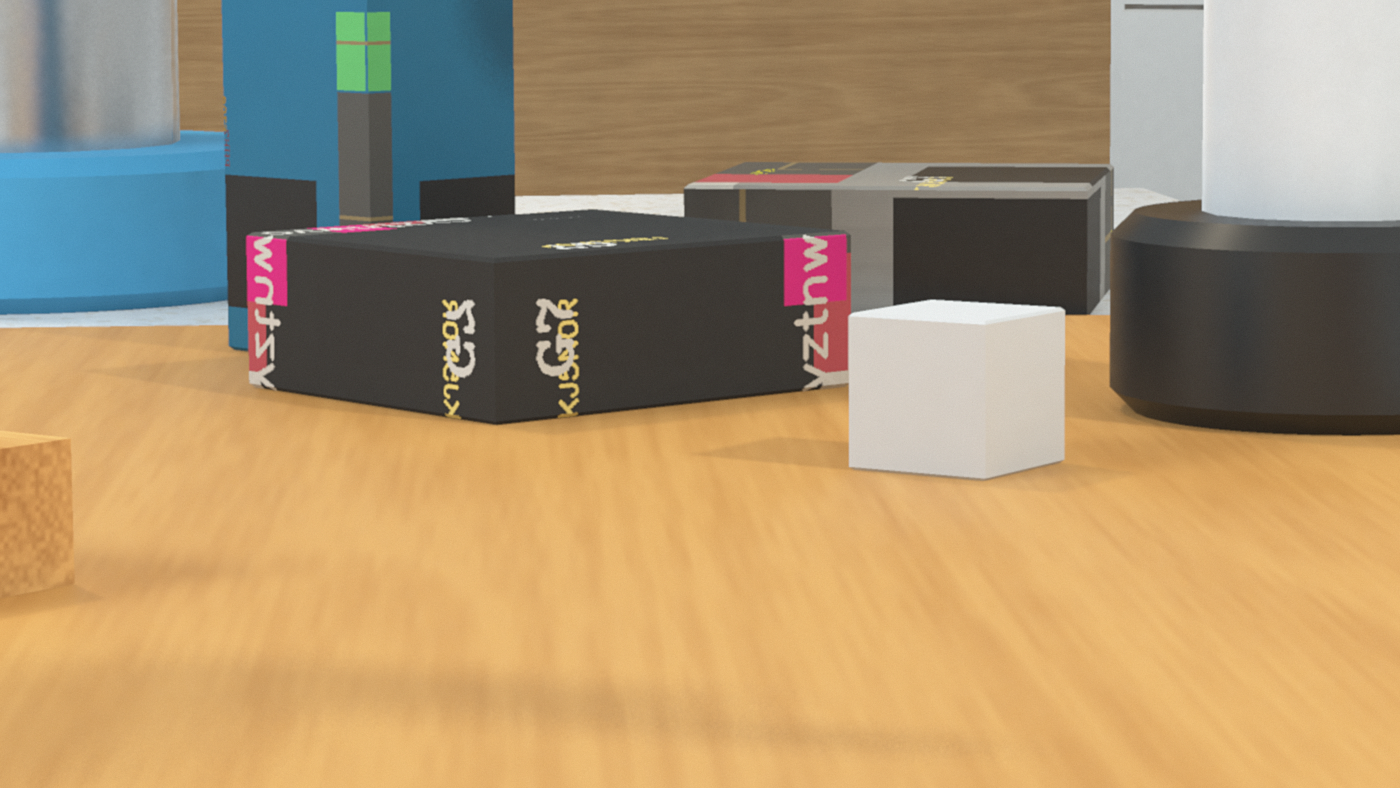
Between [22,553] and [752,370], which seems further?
[752,370]

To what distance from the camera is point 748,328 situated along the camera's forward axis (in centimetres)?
72.8

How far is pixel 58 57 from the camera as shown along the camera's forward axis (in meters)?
0.926

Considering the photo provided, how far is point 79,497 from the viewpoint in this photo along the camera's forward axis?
2.012 feet

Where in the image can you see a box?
[939,226]

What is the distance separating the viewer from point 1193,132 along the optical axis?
175.8cm

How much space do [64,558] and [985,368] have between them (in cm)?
15.8

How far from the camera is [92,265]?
2.974ft

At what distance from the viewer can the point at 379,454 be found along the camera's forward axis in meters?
0.659

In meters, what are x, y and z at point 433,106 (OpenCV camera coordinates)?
(-0.052, -0.056, 0.787)

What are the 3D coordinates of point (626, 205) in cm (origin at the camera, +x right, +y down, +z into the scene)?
(-2.2, -5.7, 122.0)

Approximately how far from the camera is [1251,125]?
68.7 cm

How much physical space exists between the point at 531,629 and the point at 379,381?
22.4 cm

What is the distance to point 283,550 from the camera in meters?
0.562

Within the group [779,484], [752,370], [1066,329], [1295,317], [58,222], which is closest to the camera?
[779,484]

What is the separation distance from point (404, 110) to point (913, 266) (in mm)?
146

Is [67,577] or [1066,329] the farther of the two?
[1066,329]

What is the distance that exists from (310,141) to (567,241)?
0.088 m
